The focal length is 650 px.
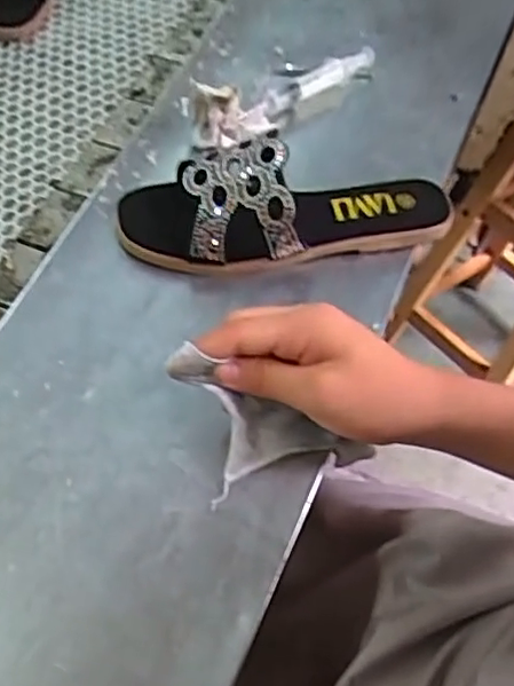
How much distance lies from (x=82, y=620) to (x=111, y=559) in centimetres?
4.0

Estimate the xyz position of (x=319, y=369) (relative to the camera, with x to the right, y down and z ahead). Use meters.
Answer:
(0.033, 0.018, 0.376)

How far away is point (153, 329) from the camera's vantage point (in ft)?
1.548

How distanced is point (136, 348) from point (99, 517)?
0.131 metres

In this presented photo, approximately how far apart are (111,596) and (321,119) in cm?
44.3

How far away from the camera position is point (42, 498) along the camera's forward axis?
378 mm

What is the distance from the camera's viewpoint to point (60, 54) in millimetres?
697

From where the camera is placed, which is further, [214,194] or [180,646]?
[214,194]

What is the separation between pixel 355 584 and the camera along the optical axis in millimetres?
456

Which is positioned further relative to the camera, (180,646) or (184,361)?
(184,361)

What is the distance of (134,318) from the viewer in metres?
0.478

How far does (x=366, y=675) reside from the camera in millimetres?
400

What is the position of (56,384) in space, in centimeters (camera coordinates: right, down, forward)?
(-13.6, 2.8, 43.0)

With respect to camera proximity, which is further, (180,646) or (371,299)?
(371,299)

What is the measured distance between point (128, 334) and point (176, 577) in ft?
0.600

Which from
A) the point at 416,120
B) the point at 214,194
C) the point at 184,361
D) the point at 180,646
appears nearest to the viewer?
the point at 180,646

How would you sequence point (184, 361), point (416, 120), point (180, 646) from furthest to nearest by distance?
point (416, 120) > point (184, 361) > point (180, 646)

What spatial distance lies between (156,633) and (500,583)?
0.249 m

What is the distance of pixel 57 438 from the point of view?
15.89 inches

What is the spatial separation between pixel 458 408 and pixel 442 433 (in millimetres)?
19

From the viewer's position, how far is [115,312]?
1.572 feet

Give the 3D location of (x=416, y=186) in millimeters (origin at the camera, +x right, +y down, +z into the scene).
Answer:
(111, -106, 549)

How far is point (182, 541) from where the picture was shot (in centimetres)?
37.4
